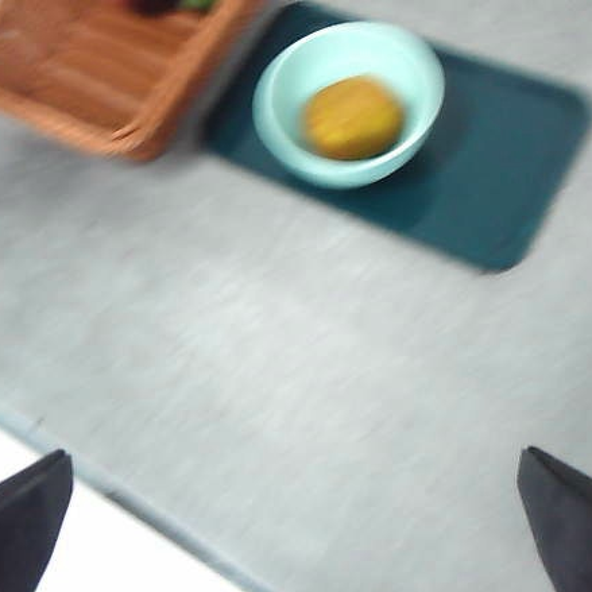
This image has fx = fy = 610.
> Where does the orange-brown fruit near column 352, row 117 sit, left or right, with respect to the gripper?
right
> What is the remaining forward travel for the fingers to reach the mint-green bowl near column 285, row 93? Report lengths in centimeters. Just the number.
36.0
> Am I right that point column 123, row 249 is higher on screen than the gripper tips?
yes
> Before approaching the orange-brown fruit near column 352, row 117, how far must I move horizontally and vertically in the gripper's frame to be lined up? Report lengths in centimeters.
right 3.9, up 5.2
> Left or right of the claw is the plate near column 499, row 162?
right
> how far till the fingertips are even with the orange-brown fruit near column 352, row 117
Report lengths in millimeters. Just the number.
334
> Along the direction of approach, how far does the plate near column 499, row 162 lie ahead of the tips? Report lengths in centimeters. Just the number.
34.4
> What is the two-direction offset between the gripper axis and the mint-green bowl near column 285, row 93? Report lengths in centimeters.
left 0.7, up 6.7
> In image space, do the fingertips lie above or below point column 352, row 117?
below
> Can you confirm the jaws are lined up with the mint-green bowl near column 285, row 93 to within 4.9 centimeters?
no
